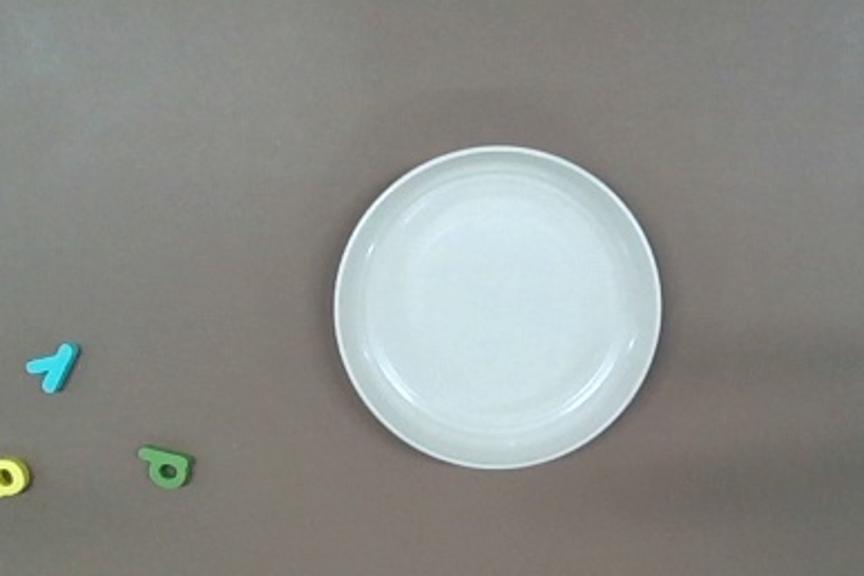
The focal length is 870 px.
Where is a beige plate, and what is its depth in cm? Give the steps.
Location: (496, 306)
Edges: (333, 309), (661, 309)
Apparent span = 661 - 333 = 328 px
Physical span ~ 19.9 cm
Distance = focal length * physical span / apparent span = 870 * 19.9 / 328 = 52.8 cm
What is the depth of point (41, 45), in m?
0.51
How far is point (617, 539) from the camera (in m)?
0.58
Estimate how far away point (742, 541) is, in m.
0.58
